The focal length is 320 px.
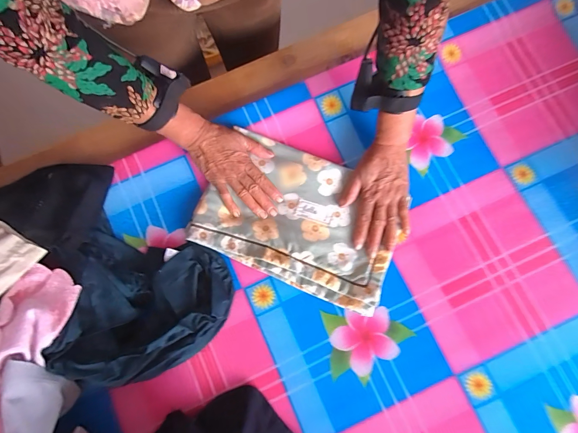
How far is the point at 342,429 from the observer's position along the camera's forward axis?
1.530 ft

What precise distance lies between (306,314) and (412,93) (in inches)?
14.06

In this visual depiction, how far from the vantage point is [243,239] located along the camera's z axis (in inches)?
19.99

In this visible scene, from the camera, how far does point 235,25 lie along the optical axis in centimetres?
64.4

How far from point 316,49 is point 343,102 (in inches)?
4.72

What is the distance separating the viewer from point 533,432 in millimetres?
453

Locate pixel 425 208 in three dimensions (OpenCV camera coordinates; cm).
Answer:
(22.5, -1.3, 53.6)

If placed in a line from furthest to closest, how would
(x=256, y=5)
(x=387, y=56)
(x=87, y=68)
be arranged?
1. (x=256, y=5)
2. (x=387, y=56)
3. (x=87, y=68)

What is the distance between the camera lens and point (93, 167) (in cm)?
51.6

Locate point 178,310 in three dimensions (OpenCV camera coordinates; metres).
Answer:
(-0.162, 0.138, 0.475)

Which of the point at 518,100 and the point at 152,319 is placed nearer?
the point at 152,319

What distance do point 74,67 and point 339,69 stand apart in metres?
0.412

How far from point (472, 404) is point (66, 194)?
668mm

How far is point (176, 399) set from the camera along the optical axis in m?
0.476

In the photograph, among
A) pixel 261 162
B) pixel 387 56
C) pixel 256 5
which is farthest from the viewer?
pixel 256 5

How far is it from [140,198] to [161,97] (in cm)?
17.9

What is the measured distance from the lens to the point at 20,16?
0.285 metres

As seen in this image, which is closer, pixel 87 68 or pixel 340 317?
pixel 87 68

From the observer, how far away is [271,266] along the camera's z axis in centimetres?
50.2

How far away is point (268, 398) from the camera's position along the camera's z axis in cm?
47.6

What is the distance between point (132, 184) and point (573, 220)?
714 millimetres

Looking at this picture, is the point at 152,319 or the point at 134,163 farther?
the point at 134,163

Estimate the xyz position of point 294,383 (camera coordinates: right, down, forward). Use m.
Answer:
(0.008, 0.249, 0.482)
